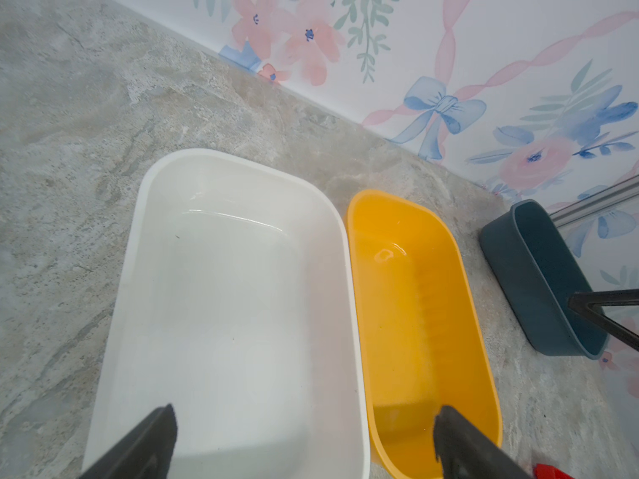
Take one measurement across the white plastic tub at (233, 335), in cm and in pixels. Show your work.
Real span ≈ 16.2 cm
Edges: (114, 312), (360, 361)
Span in pixels = sqrt((360 - 114)^2 + (361 - 312)^2) = 251 px
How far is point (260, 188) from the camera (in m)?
0.250
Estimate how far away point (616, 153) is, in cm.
54.5
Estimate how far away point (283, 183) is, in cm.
24.7
